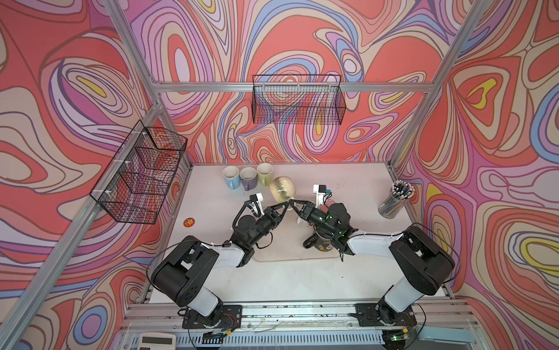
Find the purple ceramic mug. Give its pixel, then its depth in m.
(248, 175), 1.104 m
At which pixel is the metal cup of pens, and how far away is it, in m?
(401, 191), 0.879 m
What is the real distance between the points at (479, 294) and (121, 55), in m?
1.489
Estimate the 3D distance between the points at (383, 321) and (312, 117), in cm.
87.5
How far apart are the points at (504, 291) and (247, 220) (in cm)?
80.7
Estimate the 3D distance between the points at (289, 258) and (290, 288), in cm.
11.4
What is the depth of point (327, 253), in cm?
89.1
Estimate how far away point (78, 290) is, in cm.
58.9
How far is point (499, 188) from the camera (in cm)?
64.9
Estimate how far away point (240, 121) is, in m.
1.064
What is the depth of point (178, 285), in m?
0.443
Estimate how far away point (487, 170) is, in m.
0.691
